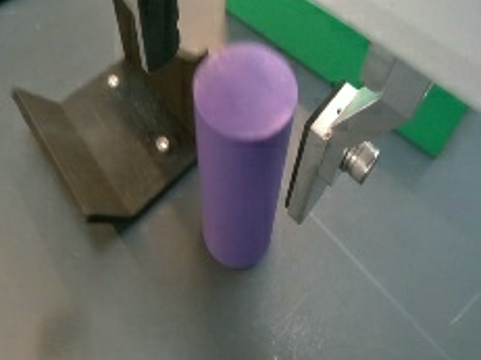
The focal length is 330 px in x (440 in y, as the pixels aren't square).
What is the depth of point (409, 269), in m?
0.218
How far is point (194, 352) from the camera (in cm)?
19.9
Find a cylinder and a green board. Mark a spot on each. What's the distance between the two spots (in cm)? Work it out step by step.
Cylinder: pixel (244, 92), depth ≈ 15.3 cm
Green board: pixel (290, 21), depth ≈ 29.8 cm
Difference in the image plane ≈ 9.8 cm
Depth difference = 29.8 − 15.3 = 14.5 cm
Straight-line distance = √(difference in the image plane² + depth difference²) = √(9.8² + 14.5²) = 17.5 cm
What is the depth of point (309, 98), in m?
0.291
